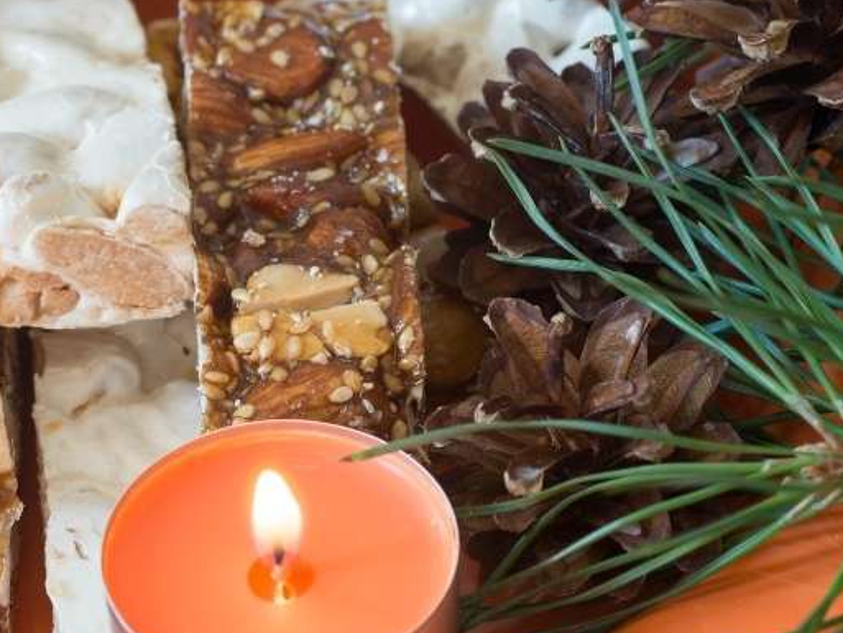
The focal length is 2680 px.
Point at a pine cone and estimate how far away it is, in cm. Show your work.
Position in the image: (571, 390)
Edges: (442, 482), (705, 347)
Apparent size = √((705 - 442)² + (482 - 347)²) = 296 px
Physical size ≈ 3.8 cm
Depth = focal length · physical size / apparent size = 2680 · 3.8 / 296 = 34.4 cm
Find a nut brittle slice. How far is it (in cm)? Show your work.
Position in the image: (299, 214)
Edges: (276, 7), (322, 418)
Apparent size = √((322 - 276)² + (418 - 7)²) = 414 px
Physical size ≈ 5.9 cm
Depth = focal length · physical size / apparent size = 2680 · 5.9 / 414 = 38.2 cm
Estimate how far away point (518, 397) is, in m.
0.350
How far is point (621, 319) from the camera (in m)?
0.351
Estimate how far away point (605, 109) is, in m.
0.362
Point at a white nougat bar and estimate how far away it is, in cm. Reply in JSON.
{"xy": [66, 145], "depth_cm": 38.8}
